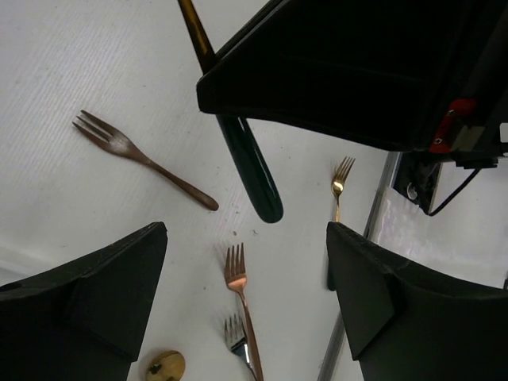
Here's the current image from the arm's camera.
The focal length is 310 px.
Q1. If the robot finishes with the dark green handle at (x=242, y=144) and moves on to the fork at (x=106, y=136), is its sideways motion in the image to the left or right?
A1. left

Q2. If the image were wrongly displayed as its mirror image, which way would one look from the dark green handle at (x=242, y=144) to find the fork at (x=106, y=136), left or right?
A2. right

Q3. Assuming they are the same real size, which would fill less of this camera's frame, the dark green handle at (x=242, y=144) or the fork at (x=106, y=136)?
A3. the fork

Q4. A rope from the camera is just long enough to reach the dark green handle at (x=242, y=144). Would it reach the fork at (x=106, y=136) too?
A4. no

